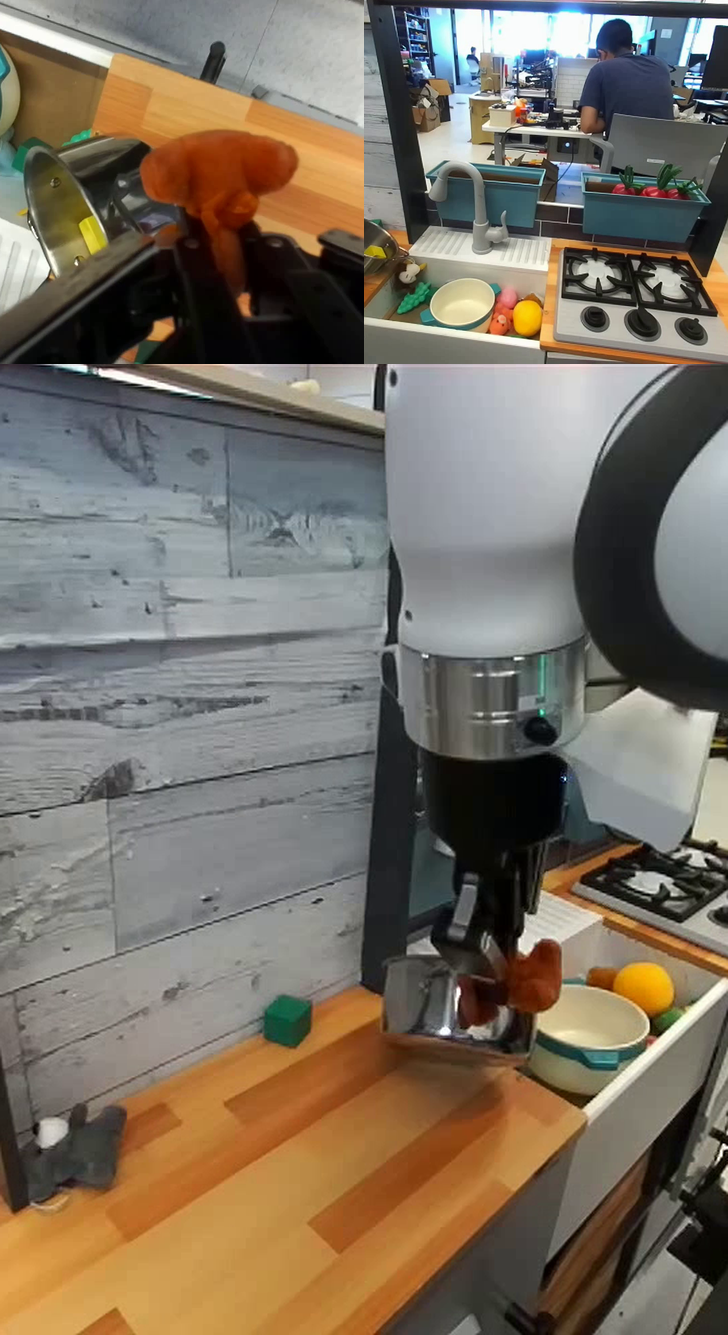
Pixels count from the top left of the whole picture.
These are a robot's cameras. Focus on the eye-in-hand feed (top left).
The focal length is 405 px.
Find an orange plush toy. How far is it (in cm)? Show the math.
Location: (218, 168)
Endpoints: (139, 168), (254, 217)
Apparent size = √((254 - 139)² + (217 - 168)²) = 125 px
True size ≈ 4.5 cm
Distance from the camera = focal length × true size / apparent size = 405 × 4.5 / 125 = 14.6 cm
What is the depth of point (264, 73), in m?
0.871
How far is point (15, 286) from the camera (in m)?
0.378
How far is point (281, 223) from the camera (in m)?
0.325
